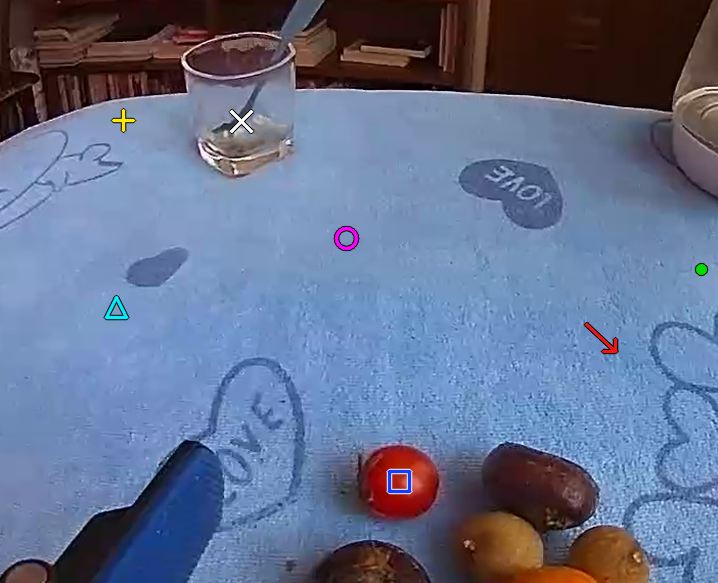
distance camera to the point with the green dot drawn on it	30.5 cm
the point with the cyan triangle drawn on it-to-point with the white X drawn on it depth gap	9.1 cm
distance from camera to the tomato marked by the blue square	20.2 cm
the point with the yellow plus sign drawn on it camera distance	46.5 cm
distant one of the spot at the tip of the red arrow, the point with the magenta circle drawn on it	the point with the magenta circle drawn on it
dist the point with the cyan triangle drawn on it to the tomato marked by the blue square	17.3 cm
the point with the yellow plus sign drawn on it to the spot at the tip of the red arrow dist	39.9 cm
